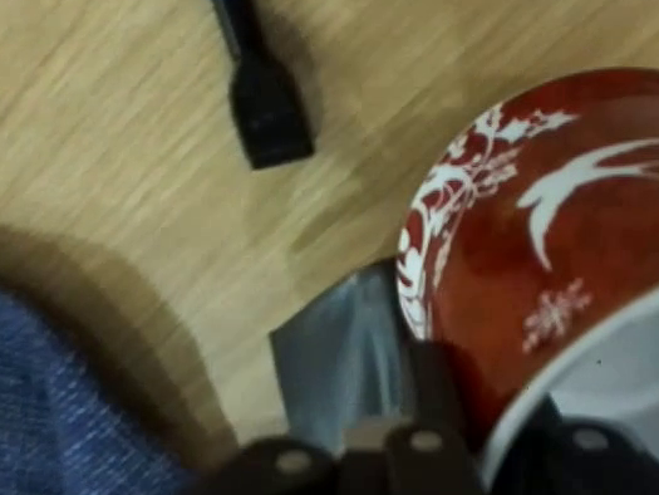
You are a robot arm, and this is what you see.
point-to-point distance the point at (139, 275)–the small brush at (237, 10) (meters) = 0.085
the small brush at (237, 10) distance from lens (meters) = 0.224
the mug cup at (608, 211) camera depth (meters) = 0.145
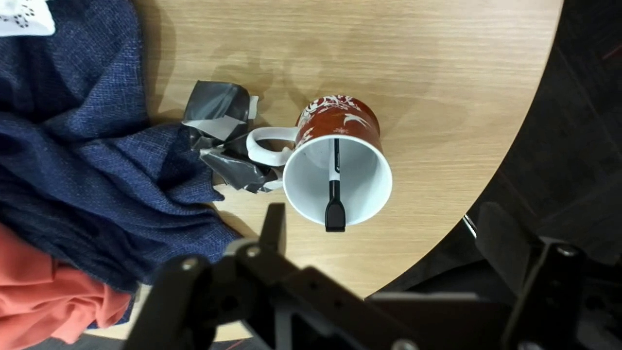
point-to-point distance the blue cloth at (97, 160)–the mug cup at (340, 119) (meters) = 0.246
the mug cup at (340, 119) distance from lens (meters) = 0.307
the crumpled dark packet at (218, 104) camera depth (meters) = 0.312
